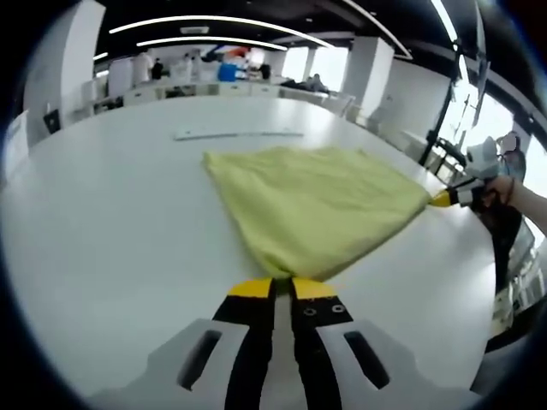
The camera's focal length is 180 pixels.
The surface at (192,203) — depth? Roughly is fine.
The surface at (192,203) sits about 17 centimetres away.
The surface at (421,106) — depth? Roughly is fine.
The surface at (421,106) sits about 260 centimetres away.
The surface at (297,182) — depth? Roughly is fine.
The surface at (297,182) sits about 23 centimetres away.
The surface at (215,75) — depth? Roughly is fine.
The surface at (215,75) sits about 172 centimetres away.
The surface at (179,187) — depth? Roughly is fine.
The surface at (179,187) sits about 19 centimetres away.
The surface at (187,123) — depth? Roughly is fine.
The surface at (187,123) sits about 36 centimetres away.
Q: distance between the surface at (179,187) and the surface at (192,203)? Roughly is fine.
Looks like 3 centimetres.
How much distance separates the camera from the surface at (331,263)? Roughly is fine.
14 centimetres from the camera.
